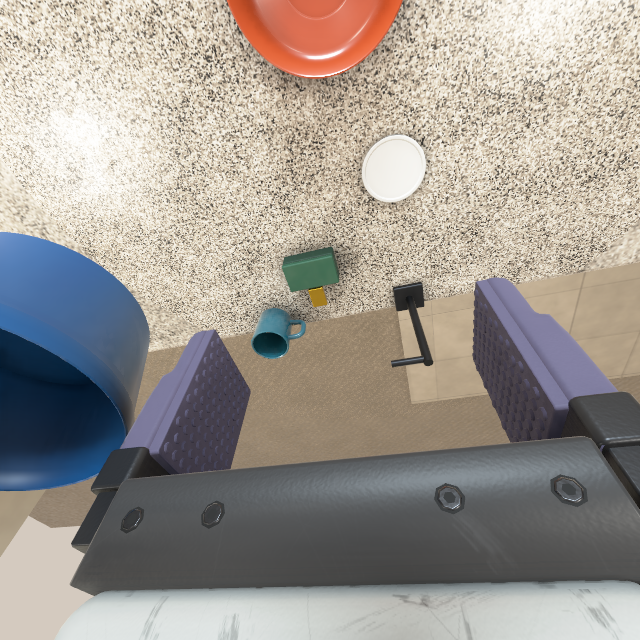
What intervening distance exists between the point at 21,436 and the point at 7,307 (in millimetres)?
94

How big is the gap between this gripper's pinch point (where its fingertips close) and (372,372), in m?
2.14

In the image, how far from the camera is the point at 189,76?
0.49 meters

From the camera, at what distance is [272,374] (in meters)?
2.27

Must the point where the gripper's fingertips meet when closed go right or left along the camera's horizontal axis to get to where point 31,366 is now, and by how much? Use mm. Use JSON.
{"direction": "left", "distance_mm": 150}

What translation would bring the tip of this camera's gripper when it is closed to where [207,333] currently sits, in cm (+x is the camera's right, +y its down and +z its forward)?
(-5.3, -0.4, -0.4)

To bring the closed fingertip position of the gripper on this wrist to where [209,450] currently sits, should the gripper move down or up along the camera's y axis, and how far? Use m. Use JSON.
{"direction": "down", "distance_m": 0.034}

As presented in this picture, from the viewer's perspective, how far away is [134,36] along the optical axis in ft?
1.51

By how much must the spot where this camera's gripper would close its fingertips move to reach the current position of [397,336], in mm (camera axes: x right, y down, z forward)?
(460, 91, 1878)

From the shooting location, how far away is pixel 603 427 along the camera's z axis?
62 mm

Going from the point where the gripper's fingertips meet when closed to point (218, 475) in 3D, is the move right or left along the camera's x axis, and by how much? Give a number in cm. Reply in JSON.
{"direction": "left", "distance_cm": 3.1}

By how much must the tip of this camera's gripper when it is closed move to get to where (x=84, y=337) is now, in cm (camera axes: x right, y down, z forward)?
(-8.5, -0.4, -2.5)

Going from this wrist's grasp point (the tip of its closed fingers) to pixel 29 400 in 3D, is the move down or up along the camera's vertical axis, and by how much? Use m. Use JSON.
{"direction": "down", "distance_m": 0.029}

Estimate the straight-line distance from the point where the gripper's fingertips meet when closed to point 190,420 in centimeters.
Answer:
6.2

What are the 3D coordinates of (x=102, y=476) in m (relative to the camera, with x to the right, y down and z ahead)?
(-0.055, 0.039, 0.083)

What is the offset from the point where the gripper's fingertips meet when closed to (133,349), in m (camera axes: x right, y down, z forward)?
(-0.084, 0.002, -0.001)

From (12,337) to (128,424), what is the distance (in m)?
0.08

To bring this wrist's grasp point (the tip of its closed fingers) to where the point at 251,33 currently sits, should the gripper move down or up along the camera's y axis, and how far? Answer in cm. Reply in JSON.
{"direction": "up", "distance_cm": 37.1}

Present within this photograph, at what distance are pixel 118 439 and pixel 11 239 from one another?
8.4 cm

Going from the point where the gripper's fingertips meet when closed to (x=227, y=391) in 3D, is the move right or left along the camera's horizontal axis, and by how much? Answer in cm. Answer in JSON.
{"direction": "left", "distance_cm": 4.6}
